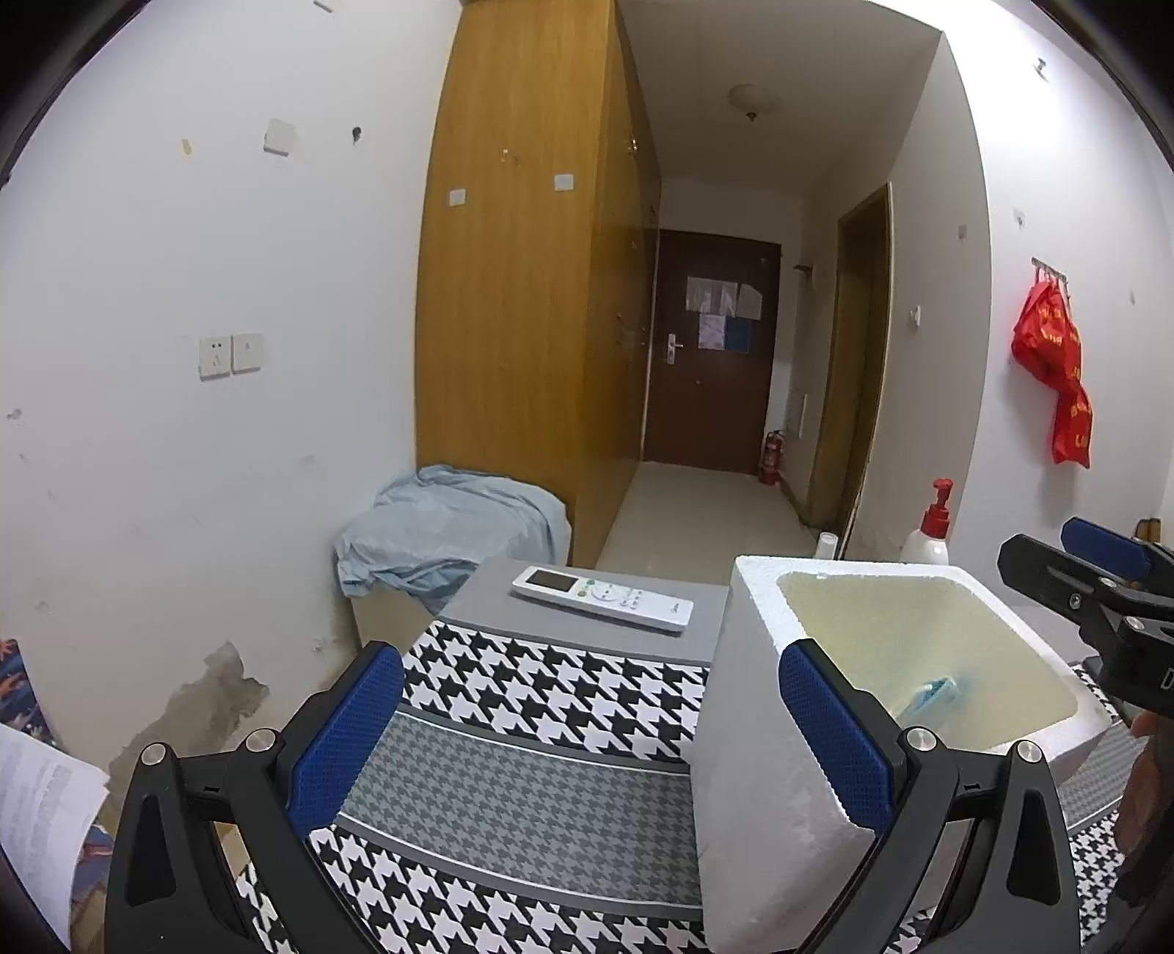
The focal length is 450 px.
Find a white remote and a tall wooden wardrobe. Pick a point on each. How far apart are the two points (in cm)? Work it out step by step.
White remote: pixel (658, 610), depth ≈ 44.7 cm
Tall wooden wardrobe: pixel (536, 263), depth ≈ 120.1 cm
Offset in the image plane ≈ 87.4 cm
Depth offset = 120.1 - 44.7 = 75.4 cm
Straight-line distance = sqrt(offset in the image plane^2 + depth offset^2) = sqrt(87.4^2 + 75.4^2) = 115.4 cm
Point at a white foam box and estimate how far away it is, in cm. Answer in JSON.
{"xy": [780, 846], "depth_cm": 12.4}
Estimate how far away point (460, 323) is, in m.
1.312
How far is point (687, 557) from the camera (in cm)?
224.8
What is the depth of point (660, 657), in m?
0.398
